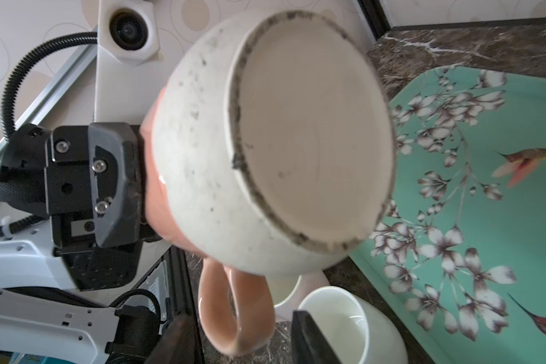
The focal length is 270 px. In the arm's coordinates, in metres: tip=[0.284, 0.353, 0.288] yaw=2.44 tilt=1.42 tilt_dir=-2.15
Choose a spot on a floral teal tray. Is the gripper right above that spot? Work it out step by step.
Floral teal tray: at (502, 229)
Going straight down, the gripper lands at: (254, 334)
Error right in the image ≈ 0.138 m
Error up in the image ≈ 0.139 m
Image right, in the arm's axes = (cos(yaw), sin(yaw)) = (cos(2.44), sin(2.44)) = (-0.764, 0.645)
Image up, in the arm's axes = (-sin(yaw), cos(yaw)) = (-0.645, -0.764)
Move = error right * image right + error up * image up = 0.138 * (-0.764, 0.645) + 0.139 * (-0.645, -0.764) = (-0.195, -0.017) m
Goal = tip + move = (0.284, 0.353) + (-0.195, -0.017) = (0.089, 0.336) m
Length of the move = sqrt((-0.195)^2 + (-0.017)^2) = 0.196 m
Lined up (within 0.02 m)? 0.196 >= 0.02, so no
